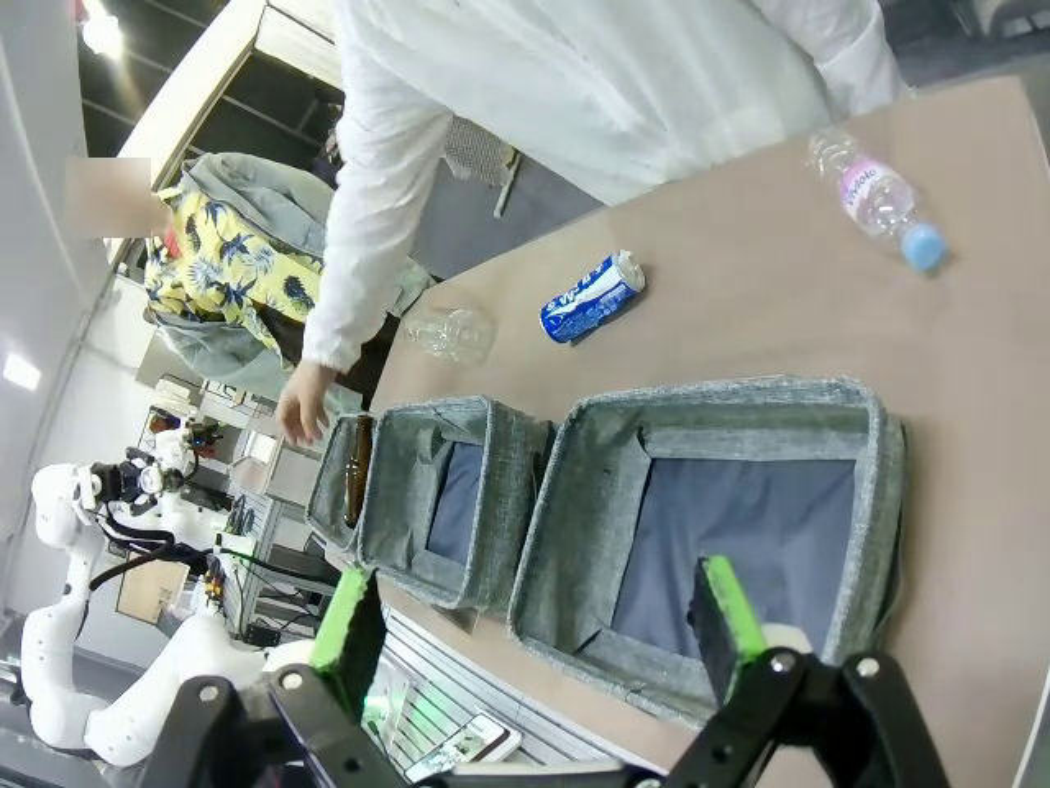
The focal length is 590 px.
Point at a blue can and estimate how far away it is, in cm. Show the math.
Pixel: (614, 283)
Edges: (580, 282), (606, 317)
Size in the image = sqrt((606 - 580)^2 + (317 - 282)^2) = 44 px
Physical size: about 4.9 cm
Distance from the camera = focal length * physical size / size in the image = 590 * 4.9 / 44 = 65.7 cm
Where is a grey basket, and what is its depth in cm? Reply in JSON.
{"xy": [575, 567], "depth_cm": 52.0}
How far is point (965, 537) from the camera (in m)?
0.29
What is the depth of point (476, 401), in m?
0.61
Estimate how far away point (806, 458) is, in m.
0.40
